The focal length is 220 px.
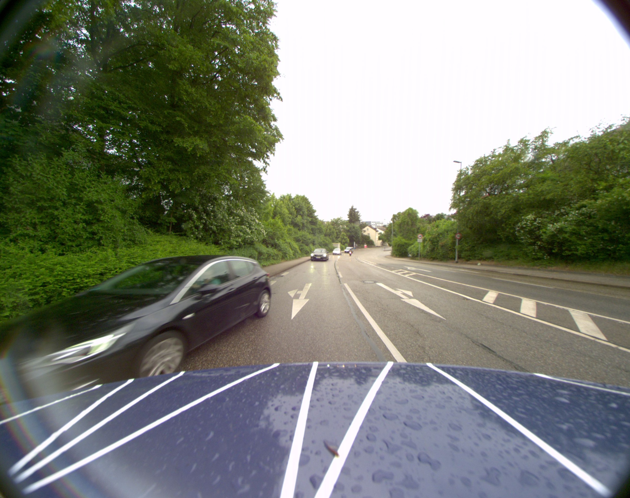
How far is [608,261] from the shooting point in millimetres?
11746

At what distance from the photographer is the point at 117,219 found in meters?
6.03

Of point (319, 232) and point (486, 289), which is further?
point (319, 232)

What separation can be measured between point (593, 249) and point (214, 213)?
67.7 ft

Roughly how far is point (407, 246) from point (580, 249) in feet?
108

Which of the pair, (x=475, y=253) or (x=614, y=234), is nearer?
(x=614, y=234)

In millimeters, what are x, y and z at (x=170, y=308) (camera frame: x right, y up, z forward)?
(-1866, -727, 2832)

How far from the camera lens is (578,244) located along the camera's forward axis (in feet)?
38.8

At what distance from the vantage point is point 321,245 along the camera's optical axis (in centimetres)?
5443

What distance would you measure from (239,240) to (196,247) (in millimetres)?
2793

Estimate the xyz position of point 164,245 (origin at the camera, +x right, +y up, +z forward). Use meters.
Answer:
(-5.93, 0.21, 8.63)

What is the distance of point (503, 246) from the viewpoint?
59.6 feet

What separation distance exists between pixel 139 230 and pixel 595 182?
21105mm

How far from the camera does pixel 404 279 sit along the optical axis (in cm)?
1167

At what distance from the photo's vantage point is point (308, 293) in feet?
27.5

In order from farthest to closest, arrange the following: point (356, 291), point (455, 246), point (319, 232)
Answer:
point (319, 232) > point (455, 246) > point (356, 291)

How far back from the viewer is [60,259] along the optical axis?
530cm

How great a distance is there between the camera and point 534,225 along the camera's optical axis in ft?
47.0

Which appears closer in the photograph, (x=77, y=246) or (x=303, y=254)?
(x=77, y=246)

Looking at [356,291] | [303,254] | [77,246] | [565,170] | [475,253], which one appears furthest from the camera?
[303,254]

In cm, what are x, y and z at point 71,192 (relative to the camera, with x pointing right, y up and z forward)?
(-679, 162, 614)

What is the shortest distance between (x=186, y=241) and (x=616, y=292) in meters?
18.6

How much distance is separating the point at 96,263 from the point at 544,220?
22.3m
